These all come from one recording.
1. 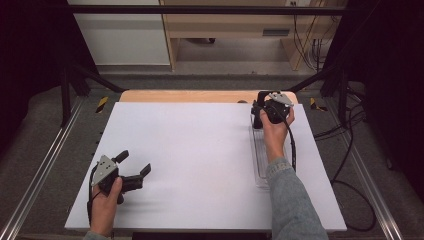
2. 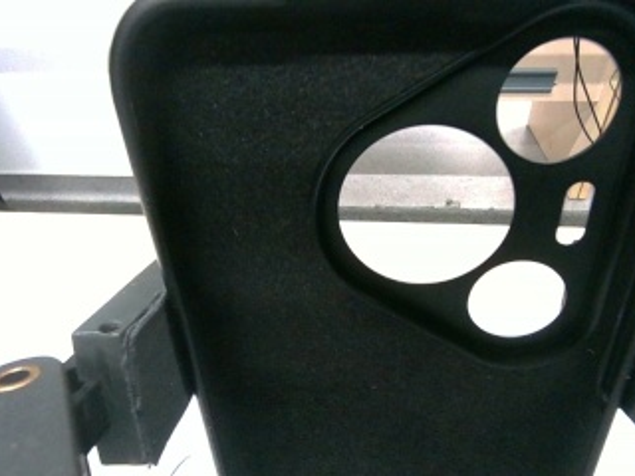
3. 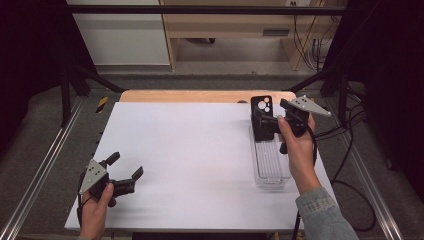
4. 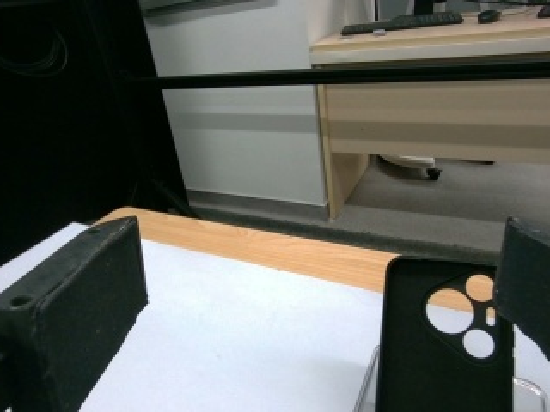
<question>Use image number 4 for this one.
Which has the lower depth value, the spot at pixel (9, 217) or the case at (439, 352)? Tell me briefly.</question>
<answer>The case at (439, 352), it seems.</answer>
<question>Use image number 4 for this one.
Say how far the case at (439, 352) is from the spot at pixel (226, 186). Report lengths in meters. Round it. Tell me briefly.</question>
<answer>roughly 1.71 metres</answer>
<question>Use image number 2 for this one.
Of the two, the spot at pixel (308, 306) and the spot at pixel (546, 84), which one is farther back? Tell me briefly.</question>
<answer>The spot at pixel (546, 84) lies farther out.</answer>
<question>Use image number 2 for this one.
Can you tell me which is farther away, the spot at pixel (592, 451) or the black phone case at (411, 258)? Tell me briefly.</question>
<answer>The black phone case at (411, 258).</answer>
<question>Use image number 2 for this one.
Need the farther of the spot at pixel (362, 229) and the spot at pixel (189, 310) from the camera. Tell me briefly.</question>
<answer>the spot at pixel (362, 229)</answer>
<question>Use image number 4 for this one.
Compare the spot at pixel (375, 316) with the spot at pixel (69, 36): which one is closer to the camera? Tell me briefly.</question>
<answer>The spot at pixel (375, 316) is closer.</answer>
